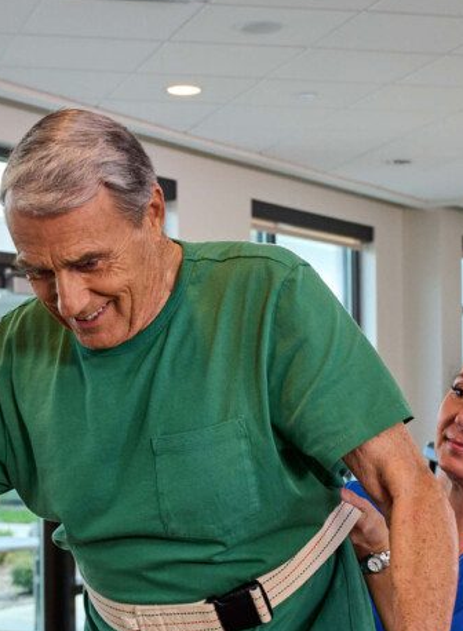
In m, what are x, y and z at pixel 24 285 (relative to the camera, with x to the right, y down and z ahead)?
(-1.03, -0.15, 6.59)

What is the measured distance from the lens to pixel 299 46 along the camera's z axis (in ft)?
18.2

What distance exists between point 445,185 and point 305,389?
7.74m

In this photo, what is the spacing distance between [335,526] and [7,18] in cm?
382

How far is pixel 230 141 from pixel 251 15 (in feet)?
7.86

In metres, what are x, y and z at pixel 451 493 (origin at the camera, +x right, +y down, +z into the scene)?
(0.37, 0.30, 2.22)

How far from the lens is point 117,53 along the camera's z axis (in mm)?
5604

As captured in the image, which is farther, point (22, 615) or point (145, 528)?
point (22, 615)

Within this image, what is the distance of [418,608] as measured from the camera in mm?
1397

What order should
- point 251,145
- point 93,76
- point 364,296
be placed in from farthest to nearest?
point 364,296
point 251,145
point 93,76

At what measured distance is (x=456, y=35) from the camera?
5467 mm

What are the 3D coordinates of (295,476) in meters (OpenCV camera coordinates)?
(0.08, 0.19, 1.59)

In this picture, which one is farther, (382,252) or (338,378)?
(382,252)

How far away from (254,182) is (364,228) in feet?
5.12

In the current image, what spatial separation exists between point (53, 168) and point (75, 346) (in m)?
0.27

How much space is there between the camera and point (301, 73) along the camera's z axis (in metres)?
6.01

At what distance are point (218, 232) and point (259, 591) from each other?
6453mm

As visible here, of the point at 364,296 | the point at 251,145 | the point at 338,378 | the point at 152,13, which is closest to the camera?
the point at 338,378

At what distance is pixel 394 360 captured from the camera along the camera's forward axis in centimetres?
983

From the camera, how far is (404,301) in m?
10.0

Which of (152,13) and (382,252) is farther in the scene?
(382,252)

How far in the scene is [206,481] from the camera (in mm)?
1535

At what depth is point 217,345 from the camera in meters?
1.56
